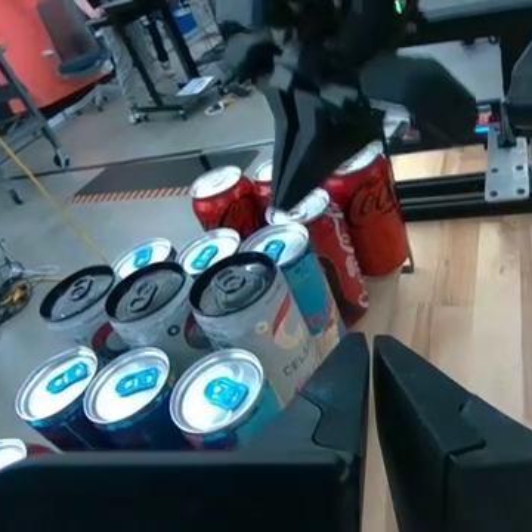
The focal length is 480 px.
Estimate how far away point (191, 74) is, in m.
4.38
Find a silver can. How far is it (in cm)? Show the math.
Pixel: (152, 322)
Edges: (129, 344), (187, 298)
Size in the image = √((187 - 129)² + (344 - 298)²) = 74 px
Physical size ≈ 4.4 cm
Distance = focal length · physical size / size in the image = 480 · 4.4 / 74 = 28.5 cm
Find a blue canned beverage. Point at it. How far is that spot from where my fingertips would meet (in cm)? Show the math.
Where the fingertips would meet: at (370, 354), depth ≈ 11.0 cm
Blue canned beverage: at (126, 401), depth ≈ 25.7 cm
Ahead = object depth - fingertip depth = 25.7 - 11.0 = 14.7 cm
Right of the fingertips ≈ -11.8 cm
Down from the fingertips ≈ 5.1 cm
Total distance = √(ahead² + right² + down²) = √(14.7² + (-11.8)² + 5.1²) = 19.5 cm
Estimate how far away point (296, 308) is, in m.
0.29
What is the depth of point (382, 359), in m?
0.09
